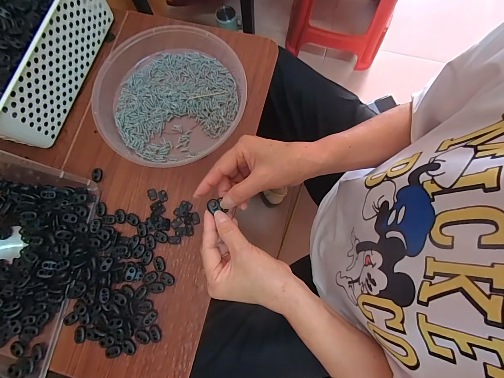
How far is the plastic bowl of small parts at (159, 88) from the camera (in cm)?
42.9
